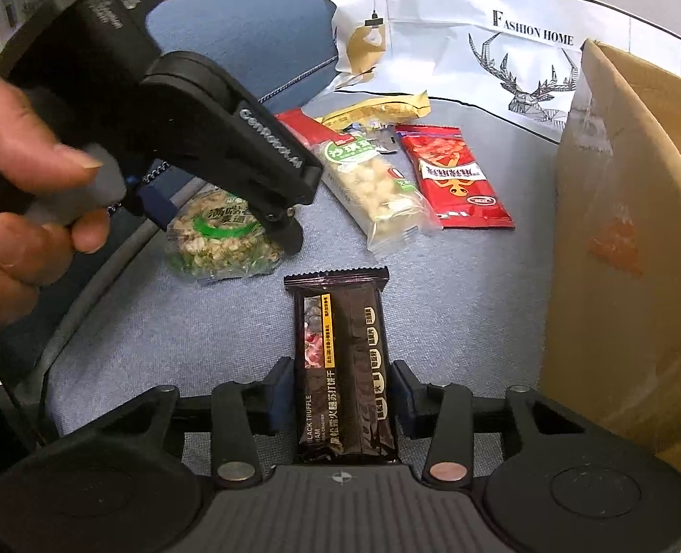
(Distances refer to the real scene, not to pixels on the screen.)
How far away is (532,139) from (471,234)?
0.586 feet

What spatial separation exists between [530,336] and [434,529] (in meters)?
0.166

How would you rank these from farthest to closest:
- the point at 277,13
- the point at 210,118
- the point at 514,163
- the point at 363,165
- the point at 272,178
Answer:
the point at 277,13 > the point at 514,163 > the point at 363,165 > the point at 272,178 > the point at 210,118

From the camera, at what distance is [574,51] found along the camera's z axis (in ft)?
1.180

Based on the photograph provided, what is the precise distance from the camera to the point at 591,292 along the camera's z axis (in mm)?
134

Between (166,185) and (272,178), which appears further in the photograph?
(166,185)

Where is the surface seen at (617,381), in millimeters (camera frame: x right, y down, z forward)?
(91, 34, 89)

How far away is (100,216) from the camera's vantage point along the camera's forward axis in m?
0.118

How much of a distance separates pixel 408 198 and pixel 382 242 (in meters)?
0.033

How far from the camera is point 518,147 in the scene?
30.7 cm

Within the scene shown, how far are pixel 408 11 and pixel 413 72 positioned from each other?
109 mm

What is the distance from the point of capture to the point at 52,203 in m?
0.093

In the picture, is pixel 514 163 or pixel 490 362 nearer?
pixel 490 362

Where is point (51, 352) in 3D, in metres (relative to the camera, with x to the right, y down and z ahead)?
(-0.200, 0.051, 0.185)

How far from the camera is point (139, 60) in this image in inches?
3.70

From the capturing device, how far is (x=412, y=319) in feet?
0.636

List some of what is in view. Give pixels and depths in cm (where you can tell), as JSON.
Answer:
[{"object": "cardboard box", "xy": [635, 258]}, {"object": "dark brown black-truffle cracker pack", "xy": [341, 369], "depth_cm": 13.2}]

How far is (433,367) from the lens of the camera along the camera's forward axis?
0.572 feet
